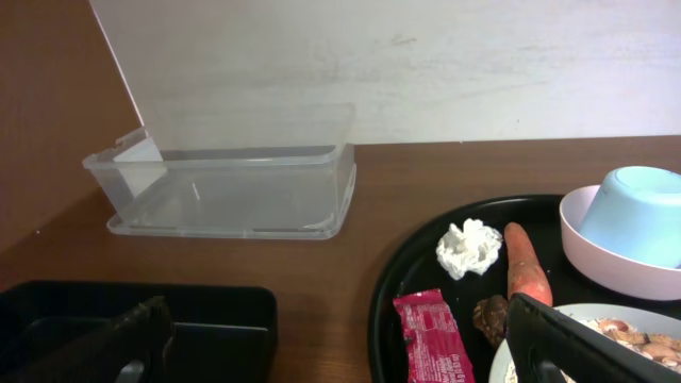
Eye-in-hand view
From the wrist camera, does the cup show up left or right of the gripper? right
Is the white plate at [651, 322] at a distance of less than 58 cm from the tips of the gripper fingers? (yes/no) yes
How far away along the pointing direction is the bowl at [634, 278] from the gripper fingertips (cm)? 14.1
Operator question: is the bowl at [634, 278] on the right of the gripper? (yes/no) yes
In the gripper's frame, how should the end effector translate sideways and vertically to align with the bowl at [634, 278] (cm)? right 23.0 and down 10.7
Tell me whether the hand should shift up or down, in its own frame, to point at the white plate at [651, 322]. down
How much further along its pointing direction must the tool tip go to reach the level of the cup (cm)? 16.2
